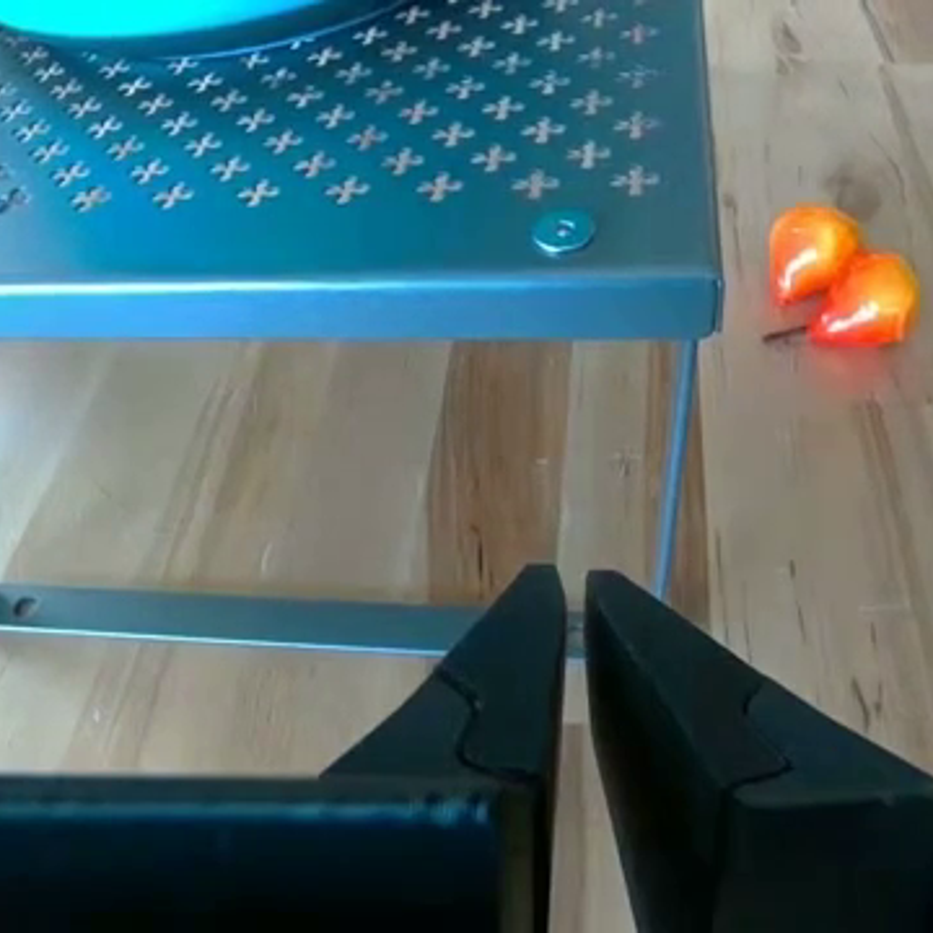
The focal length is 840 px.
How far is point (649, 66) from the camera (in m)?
0.152
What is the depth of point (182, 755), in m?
0.228
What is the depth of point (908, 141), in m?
0.352
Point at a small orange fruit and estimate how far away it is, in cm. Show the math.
Position in the image: (815, 231)
Endpoints: (815, 206), (815, 291)
Apparent size = 291 − 206 = 85 px
Actual size ≈ 3.0 cm
Depth = focal length × actual size ÷ apparent size = 840 × 3.0 ÷ 85 = 29.6 cm
